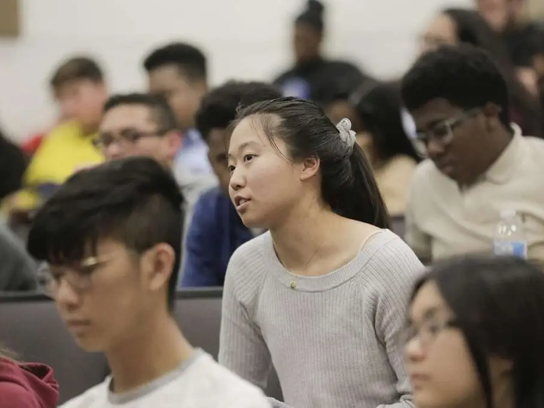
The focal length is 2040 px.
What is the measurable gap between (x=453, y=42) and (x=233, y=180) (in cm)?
427

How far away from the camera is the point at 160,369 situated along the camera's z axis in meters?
3.04

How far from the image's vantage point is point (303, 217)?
4.14 meters

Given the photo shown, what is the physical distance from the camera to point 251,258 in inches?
175

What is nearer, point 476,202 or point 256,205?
point 256,205

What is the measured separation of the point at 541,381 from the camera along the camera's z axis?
2.92 meters

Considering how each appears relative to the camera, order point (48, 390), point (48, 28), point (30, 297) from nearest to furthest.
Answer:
1. point (48, 390)
2. point (30, 297)
3. point (48, 28)

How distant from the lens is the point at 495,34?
8877 mm

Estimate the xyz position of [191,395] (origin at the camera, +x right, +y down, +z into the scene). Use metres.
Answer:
(-0.12, 0.28, 2.94)

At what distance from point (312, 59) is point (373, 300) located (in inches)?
306

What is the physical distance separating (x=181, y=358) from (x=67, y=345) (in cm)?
251

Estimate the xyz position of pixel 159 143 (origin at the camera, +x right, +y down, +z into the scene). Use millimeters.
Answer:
(-385, -209, 7003)

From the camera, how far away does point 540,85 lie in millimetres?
7736

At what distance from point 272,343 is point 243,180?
0.47 meters

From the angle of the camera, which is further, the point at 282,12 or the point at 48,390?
the point at 282,12

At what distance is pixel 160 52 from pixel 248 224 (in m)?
4.92

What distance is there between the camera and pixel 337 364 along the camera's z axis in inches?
162

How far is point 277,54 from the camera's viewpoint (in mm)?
13539

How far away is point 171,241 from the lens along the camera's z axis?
10.3 ft

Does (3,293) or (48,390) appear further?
(3,293)

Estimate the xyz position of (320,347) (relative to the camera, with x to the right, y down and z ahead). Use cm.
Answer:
(10, 29, 414)

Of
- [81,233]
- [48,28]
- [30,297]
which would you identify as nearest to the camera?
[81,233]

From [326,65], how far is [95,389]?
8492 millimetres
